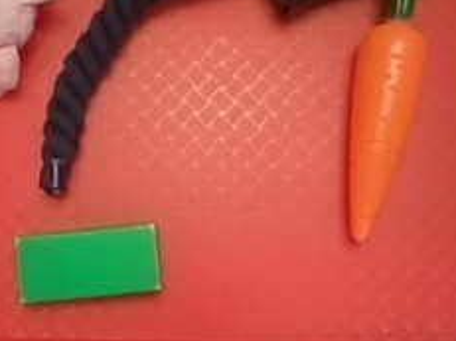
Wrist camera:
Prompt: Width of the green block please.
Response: About 1 inch

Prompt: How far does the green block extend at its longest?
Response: About 2 inches

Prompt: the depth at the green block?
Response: About 11 inches

